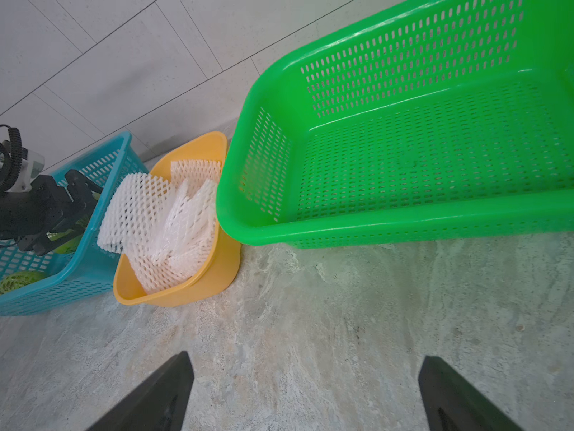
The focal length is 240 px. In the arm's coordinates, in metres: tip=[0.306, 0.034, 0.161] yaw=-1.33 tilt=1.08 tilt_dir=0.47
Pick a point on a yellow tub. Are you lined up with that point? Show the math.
Yellow tub: pixel (213, 279)
Where the gripper would land if lowered straight down: (373, 384)
Offset right in the image ≈ -0.162 m
Offset up in the image ≈ 0.098 m
Image right, in the arm's axes = (cos(yaw), sin(yaw)) = (cos(-1.33), sin(-1.33)) = (0.238, -0.971)
Image up, in the arm's axes = (-sin(yaw), cos(yaw)) = (0.971, 0.238)
Move = offset right · image right + offset up · image up = -0.162 · (0.238, -0.971) + 0.098 · (0.971, 0.238) = (0.057, 0.181) m
Target = tip + move = (0.306, 0.034) + (0.057, 0.181) = (0.363, 0.215) m
Distance to move = √(0.057² + 0.181²) = 0.190 m
Lined up (within 0.02 m)? 0.190 ≥ 0.02, so no
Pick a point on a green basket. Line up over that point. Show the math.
Green basket: pixel (459, 119)
Where the gripper would land if lowered straight down: (373, 384)
Offset right in the image ≈ 0.142 m
Offset up in the image ≈ 0.251 m
Image right, in the arm's axes = (cos(yaw), sin(yaw)) = (cos(-1.33), sin(-1.33)) = (0.238, -0.971)
Image up, in the arm's axes = (-sin(yaw), cos(yaw)) = (0.971, 0.238)
Move = offset right · image right + offset up · image up = 0.142 · (0.238, -0.971) + 0.251 · (0.971, 0.238) = (0.278, -0.078) m
Target = tip + move = (0.306, 0.034) + (0.278, -0.078) = (0.584, -0.044) m
Distance to move = √(0.278² + (-0.078)²) = 0.289 m
Lined up to begin with (within 0.02 m)? 0.289 ≥ 0.02, so no
